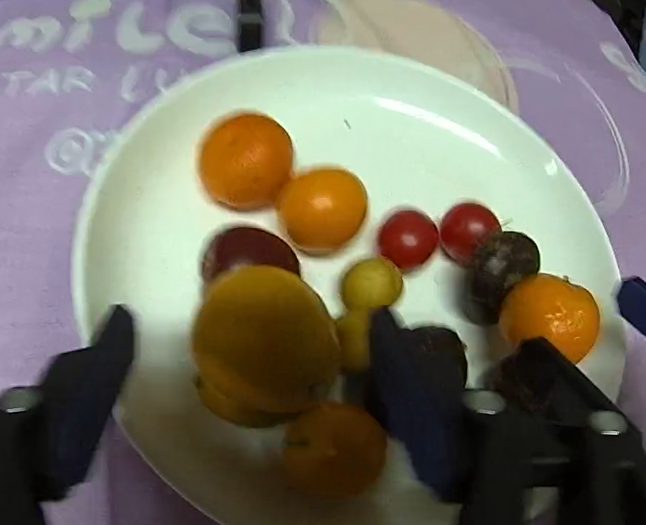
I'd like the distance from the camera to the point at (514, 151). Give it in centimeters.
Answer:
approx. 24.4 cm
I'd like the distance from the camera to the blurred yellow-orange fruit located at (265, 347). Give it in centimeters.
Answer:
approx. 11.9 cm
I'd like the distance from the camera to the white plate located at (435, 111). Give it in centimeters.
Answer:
approx. 25.1 cm
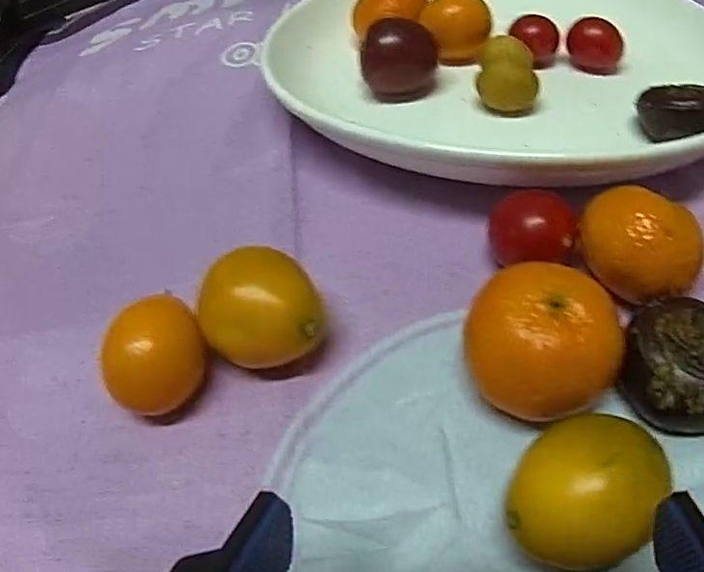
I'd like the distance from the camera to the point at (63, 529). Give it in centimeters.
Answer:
approx. 15.9 cm
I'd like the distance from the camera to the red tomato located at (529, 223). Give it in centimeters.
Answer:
approx. 18.2 cm
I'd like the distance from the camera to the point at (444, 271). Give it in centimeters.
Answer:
approx. 20.4 cm
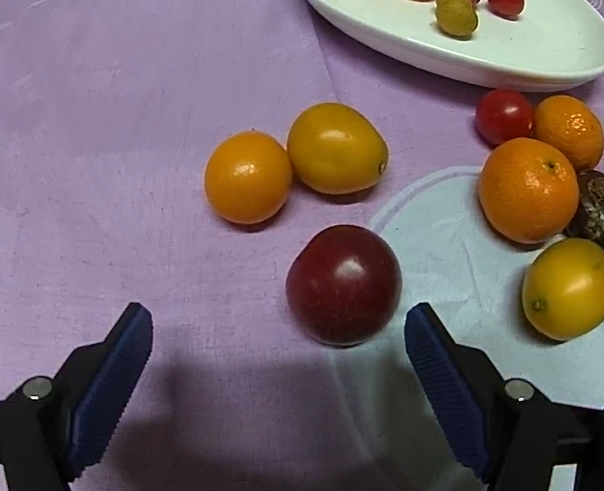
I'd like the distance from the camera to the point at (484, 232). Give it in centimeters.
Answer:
approx. 16.4 cm
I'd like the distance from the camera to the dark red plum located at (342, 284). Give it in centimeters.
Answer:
approx. 12.0 cm
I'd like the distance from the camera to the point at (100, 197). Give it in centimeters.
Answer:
approx. 16.9 cm
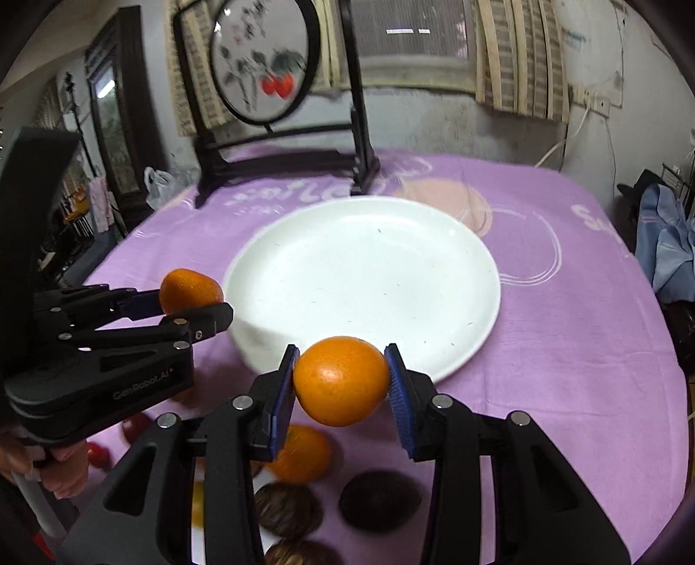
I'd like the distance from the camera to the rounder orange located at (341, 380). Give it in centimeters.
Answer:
approx. 8.6 cm
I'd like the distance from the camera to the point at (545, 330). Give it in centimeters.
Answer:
approx. 18.3 cm
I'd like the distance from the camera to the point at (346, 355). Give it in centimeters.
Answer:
approx. 9.2 cm
